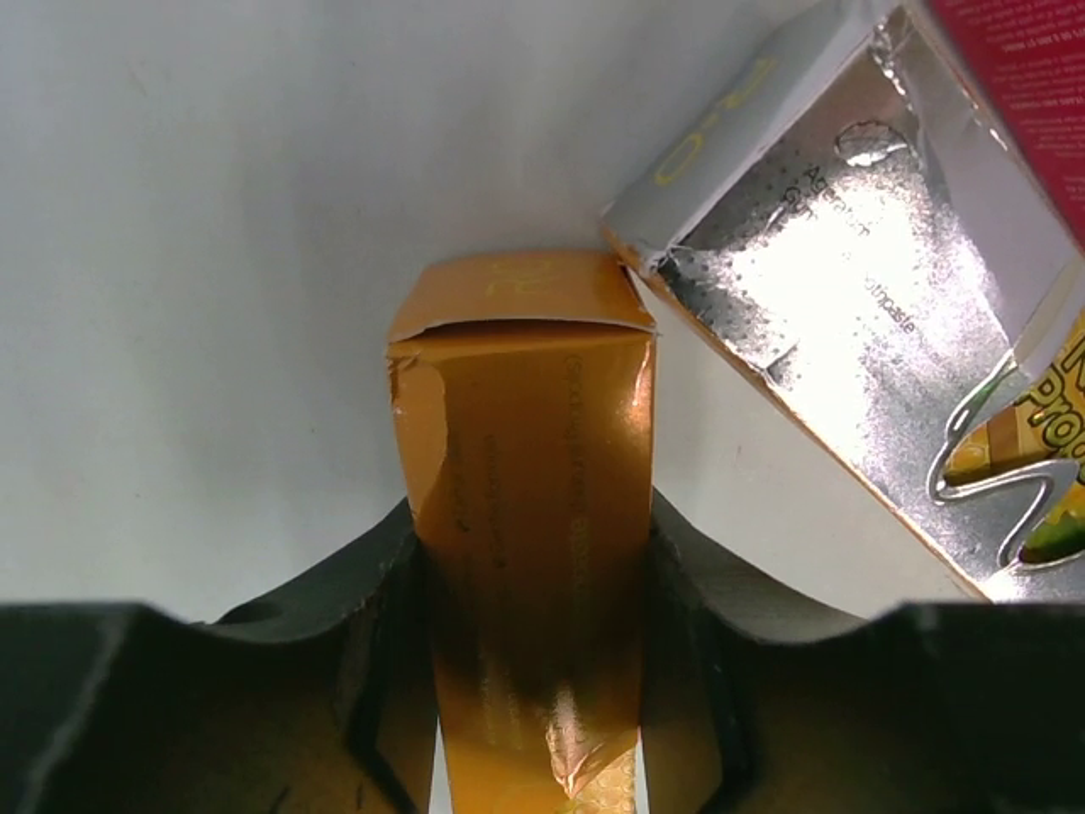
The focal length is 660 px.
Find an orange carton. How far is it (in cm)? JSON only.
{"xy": [521, 355], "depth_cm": 8.9}
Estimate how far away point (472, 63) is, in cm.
11.7
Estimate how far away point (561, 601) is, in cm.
10.5
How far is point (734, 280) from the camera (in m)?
0.096
